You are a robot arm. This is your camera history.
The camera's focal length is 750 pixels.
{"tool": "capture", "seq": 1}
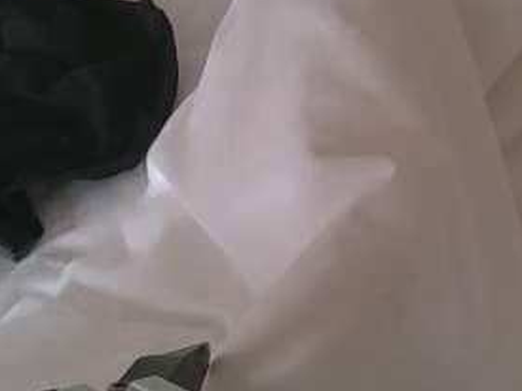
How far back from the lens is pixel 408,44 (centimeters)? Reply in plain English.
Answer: The distance from the camera to pixel 408,44 comes out to 27.5 centimetres.
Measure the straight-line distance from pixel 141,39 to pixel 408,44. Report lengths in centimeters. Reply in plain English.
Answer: As the crow flies, pixel 141,39 to pixel 408,44 is 38.8 centimetres.
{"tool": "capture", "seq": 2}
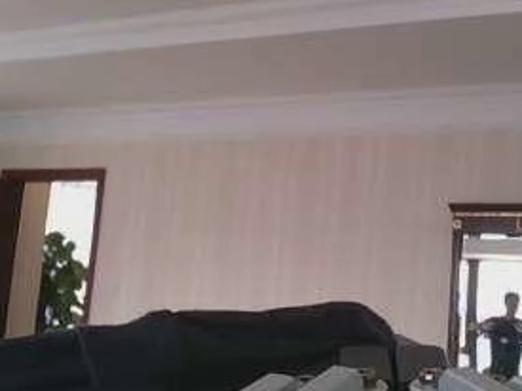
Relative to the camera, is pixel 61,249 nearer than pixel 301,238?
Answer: no
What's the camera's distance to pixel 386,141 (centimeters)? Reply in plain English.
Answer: Seen from the camera, pixel 386,141 lies at a depth of 393.4 centimetres.
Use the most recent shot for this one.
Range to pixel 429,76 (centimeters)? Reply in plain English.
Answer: The estimated depth of pixel 429,76 from the camera is 360.3 centimetres.
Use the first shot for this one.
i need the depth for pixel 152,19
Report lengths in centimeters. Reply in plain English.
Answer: The estimated depth of pixel 152,19 from the camera is 63.4 centimetres.
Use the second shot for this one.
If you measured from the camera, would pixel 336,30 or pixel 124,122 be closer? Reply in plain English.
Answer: When pixel 336,30 and pixel 124,122 are compared by distance to the camera, the closer is pixel 336,30.
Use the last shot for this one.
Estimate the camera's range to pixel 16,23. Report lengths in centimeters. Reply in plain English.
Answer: The depth of pixel 16,23 is 379.0 centimetres.
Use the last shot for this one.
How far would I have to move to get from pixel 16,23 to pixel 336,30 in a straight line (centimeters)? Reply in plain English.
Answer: Going straight from pixel 16,23 to pixel 336,30 covers 166.3 centimetres.
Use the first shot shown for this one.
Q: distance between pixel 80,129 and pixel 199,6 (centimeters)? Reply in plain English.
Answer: The Euclidean distance from pixel 80,129 to pixel 199,6 measures 18.7 centimetres.
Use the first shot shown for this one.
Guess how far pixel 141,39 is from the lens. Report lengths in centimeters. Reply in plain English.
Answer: Measured from the camera, pixel 141,39 is 62.5 centimetres away.
